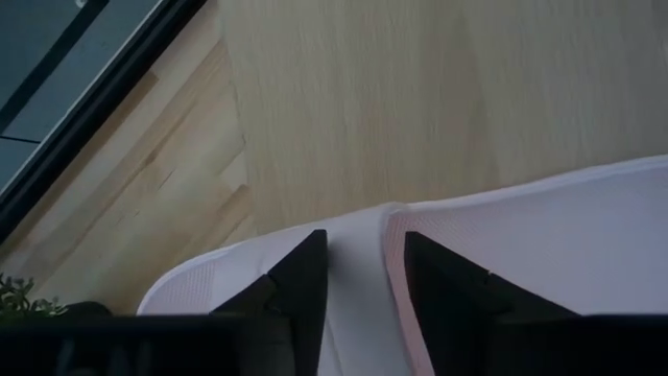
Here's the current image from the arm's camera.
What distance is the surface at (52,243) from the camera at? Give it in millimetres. About 357 mm
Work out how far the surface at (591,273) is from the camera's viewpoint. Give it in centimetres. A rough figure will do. About 12 cm
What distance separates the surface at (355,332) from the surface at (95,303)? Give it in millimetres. About 355 mm
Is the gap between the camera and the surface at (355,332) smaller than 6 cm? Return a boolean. False
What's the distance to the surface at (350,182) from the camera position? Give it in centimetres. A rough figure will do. About 17 cm
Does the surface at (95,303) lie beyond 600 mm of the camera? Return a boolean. False
